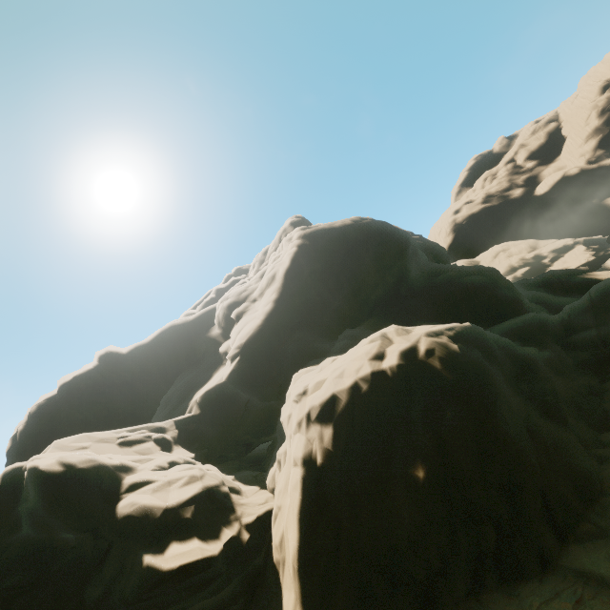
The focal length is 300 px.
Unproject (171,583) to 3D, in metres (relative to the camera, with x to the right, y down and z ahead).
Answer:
(-3.39, 7.05, 7.71)

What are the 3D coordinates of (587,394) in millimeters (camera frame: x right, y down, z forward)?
(11944, 3766, 12891)

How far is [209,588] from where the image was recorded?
8.78 metres

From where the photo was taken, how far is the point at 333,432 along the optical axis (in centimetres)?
1039

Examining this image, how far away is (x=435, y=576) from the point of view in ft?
24.2

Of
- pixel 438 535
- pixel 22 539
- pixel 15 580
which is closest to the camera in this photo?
pixel 438 535

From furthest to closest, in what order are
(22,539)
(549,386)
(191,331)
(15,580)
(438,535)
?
1. (191,331)
2. (549,386)
3. (22,539)
4. (15,580)
5. (438,535)

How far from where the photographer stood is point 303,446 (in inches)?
415

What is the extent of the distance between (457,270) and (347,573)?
2455cm

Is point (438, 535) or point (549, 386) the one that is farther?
point (549, 386)

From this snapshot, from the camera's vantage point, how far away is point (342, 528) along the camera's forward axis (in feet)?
28.7

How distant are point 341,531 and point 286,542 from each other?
5.87 feet

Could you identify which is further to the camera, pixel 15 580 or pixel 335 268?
pixel 335 268

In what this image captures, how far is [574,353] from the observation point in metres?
16.0

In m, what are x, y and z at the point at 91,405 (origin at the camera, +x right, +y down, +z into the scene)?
(-21.68, 10.24, 31.05)

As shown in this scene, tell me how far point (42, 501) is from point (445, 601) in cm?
1062

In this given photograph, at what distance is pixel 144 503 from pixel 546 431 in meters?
12.3

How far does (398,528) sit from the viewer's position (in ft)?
25.7

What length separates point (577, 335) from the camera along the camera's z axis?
16.5 m

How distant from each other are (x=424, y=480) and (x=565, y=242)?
7585 cm

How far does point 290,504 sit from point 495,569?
18.4 ft

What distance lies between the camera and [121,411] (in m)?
31.5

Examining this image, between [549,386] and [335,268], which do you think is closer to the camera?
[549,386]
